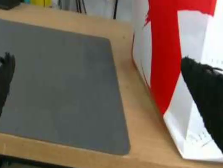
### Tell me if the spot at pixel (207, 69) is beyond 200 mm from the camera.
Nope.

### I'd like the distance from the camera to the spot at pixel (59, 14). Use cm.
Somewhere near 74.2 cm.

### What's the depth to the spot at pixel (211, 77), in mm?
Depth: 107 mm.

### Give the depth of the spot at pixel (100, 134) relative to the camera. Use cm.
It's about 28.6 cm away.

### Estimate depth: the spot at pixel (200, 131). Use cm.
It's roughly 26.3 cm from the lens.

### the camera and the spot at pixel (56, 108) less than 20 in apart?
Yep.

